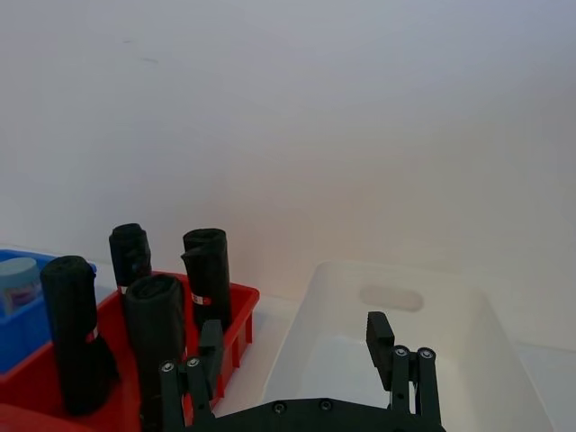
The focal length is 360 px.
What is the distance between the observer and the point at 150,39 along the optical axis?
490 mm

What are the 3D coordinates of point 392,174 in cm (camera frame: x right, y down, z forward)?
(13.7, -5.5, 45.8)

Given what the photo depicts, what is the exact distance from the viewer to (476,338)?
0.384 meters

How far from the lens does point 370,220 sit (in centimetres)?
48.8

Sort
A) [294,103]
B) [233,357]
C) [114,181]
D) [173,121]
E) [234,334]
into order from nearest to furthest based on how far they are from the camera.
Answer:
1. [234,334]
2. [233,357]
3. [294,103]
4. [173,121]
5. [114,181]

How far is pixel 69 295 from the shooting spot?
1.017ft

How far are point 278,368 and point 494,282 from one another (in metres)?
0.338

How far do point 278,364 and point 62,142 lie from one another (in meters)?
0.533

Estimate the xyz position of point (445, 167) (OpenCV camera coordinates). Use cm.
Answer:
(19.6, -6.0, 43.8)

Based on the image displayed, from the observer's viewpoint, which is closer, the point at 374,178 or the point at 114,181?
the point at 374,178

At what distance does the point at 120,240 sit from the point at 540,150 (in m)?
0.488

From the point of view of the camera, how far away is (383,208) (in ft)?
1.564

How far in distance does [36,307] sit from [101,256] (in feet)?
0.792

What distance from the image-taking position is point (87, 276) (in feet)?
1.052

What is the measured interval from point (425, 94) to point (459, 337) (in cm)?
29.2

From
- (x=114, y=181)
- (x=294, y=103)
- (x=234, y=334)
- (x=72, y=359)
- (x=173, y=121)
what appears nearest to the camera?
(x=72, y=359)

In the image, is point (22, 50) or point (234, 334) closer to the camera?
point (234, 334)

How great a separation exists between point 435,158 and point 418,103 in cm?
7.0

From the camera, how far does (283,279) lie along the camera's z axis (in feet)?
1.846

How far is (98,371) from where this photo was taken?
0.354 meters

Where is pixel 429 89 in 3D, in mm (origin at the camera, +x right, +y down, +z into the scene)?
(168, -149, 414)

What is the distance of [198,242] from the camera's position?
379 millimetres

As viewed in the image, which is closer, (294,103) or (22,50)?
(294,103)
